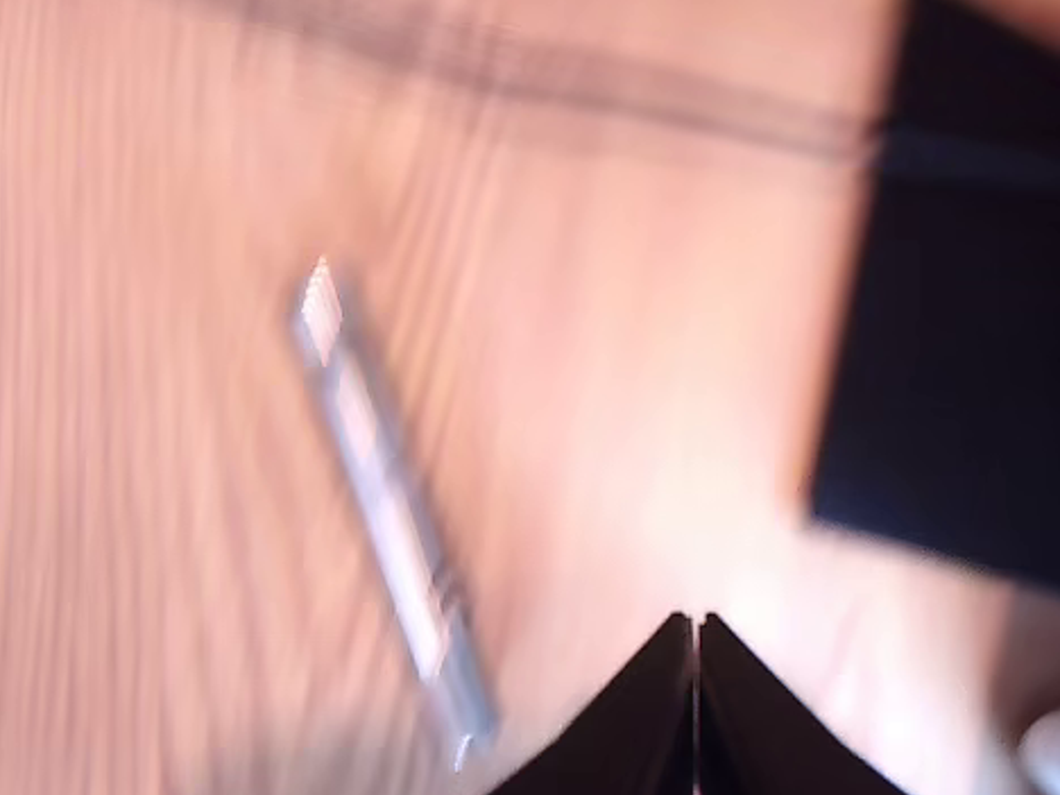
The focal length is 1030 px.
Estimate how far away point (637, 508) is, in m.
0.270
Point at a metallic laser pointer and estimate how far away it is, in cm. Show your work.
Location: (426, 596)
Endpoints: (309, 277), (479, 743)
Size in the image = √((479 - 309)² + (743 - 277)²) = 496 px
Physical size ≈ 11.7 cm
Distance from the camera = focal length · physical size / size in the image = 1030 · 11.7 / 496 = 24.3 cm
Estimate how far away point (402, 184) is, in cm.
24.2
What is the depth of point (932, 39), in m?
0.318
